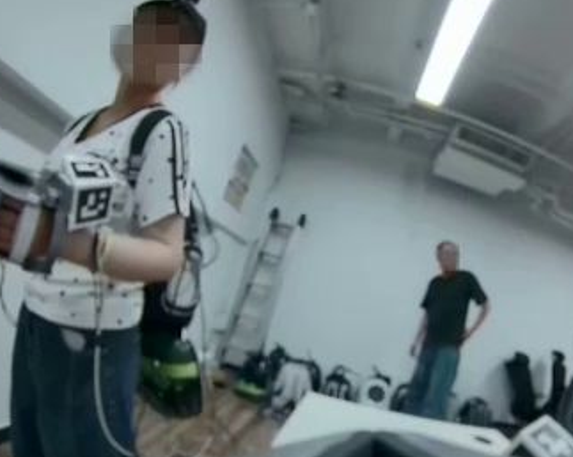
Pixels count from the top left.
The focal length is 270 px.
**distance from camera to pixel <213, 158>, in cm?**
Roughly 216.2 centimetres from the viewpoint.

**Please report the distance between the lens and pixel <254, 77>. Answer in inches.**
Looks like 91.1 inches.

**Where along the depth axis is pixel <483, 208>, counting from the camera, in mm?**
It's roughly 2706 millimetres from the lens.

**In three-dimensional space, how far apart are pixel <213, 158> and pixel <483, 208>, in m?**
It's about 2.924 metres.

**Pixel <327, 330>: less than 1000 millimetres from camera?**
nope

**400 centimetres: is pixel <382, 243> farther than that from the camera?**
nope

